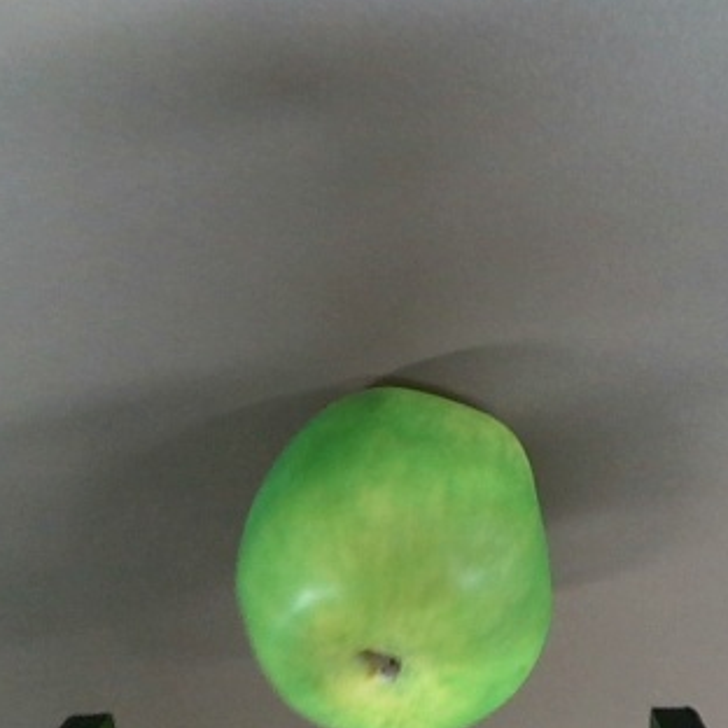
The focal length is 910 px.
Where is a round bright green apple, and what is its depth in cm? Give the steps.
Position in the image: (395, 591)
Edges: (239, 564), (547, 564)
Apparent size = 547 - 239 = 308 px
Real size ≈ 7.3 cm
Depth = focal length · real size / apparent size = 910 · 7.3 / 308 = 21.6 cm
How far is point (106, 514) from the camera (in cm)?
26.4
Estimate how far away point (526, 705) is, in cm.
29.4
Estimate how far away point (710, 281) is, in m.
0.234
